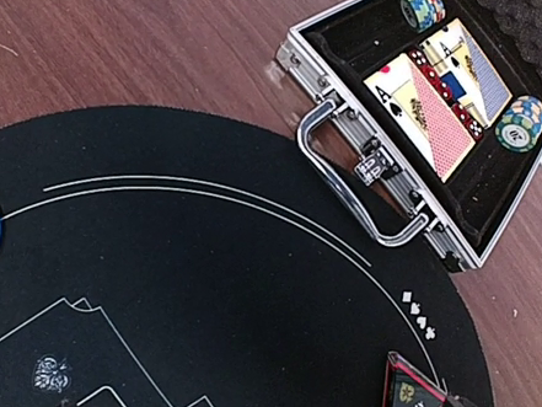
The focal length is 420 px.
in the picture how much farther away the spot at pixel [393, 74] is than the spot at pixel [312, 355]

The spot at pixel [393, 74] sits 58 mm further back.

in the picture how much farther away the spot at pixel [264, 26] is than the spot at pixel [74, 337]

The spot at pixel [264, 26] sits 103 mm further back.

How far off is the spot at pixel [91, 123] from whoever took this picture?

225 mm from the camera.

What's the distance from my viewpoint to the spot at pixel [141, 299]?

I'd estimate 208 mm.

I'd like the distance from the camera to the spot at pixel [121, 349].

Looks like 196 mm.

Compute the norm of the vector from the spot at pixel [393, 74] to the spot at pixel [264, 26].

Somewhere around 102 mm.

